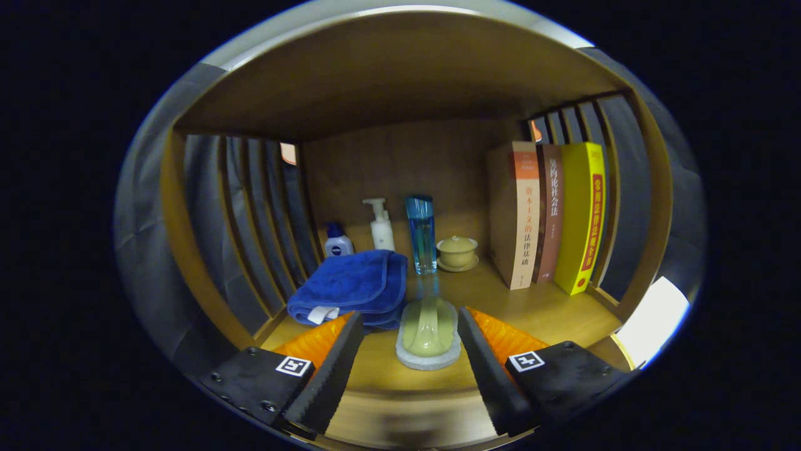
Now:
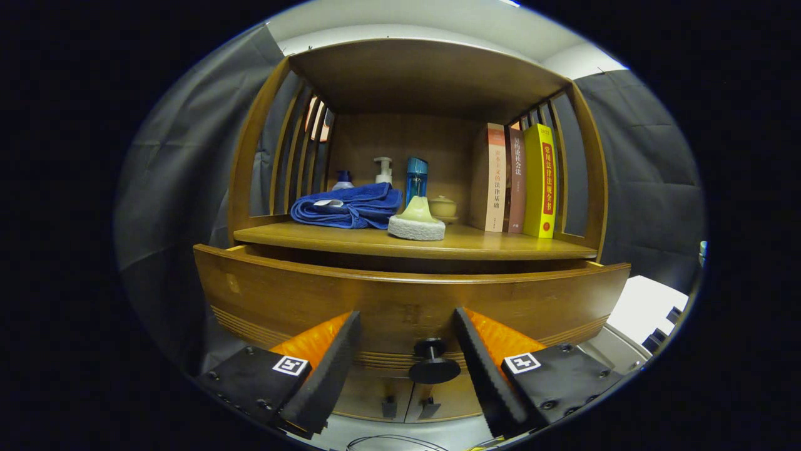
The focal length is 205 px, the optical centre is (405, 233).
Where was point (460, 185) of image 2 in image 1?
[475, 213]
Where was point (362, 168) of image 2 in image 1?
[351, 208]
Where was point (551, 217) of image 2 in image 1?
[588, 271]
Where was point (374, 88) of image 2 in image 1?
[330, 107]
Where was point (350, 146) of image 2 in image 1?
[330, 184]
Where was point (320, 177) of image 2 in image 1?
[306, 232]
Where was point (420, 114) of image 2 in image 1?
[409, 122]
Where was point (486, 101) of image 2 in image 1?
[498, 97]
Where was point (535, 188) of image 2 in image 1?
[575, 237]
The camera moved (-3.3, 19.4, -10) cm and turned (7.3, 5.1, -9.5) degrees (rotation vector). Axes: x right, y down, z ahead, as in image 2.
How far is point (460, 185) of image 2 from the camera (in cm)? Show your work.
In image 1: (475, 213)
Lens distortion: too large to triangulate
Depth by eye: about 57.9 cm
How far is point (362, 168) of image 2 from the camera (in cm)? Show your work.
In image 1: (351, 208)
Lens distortion: too large to triangulate
Depth by eye: about 56.5 cm
